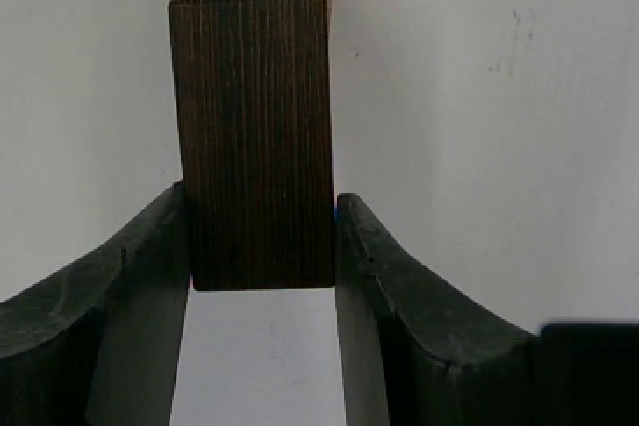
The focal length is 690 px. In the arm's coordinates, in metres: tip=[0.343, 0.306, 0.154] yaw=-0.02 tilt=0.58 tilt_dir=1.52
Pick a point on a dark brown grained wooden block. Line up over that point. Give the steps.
Dark brown grained wooden block: at (253, 141)
Where the gripper would land: (263, 204)
Offset right in the picture: about -0.001 m
Offset up in the picture: about 0.018 m
Picture right, in the arm's axes = (cos(yaw), sin(yaw)) = (cos(-0.02), sin(-0.02)) = (1.000, -0.020)
Picture up, in the arm's axes = (-sin(yaw), cos(yaw)) = (0.020, 1.000)
Move = offset right * picture right + offset up * picture up = -0.001 * (1.000, -0.020) + 0.018 * (0.020, 1.000) = (-0.001, 0.018) m
Goal = tip + move = (0.343, 0.306) + (-0.001, 0.018) = (0.342, 0.324) m
Length of the move = sqrt((-0.001)^2 + 0.018^2) = 0.018 m
Lined up before moving (within 0.02 m)? 0.018 < 0.02, so yes
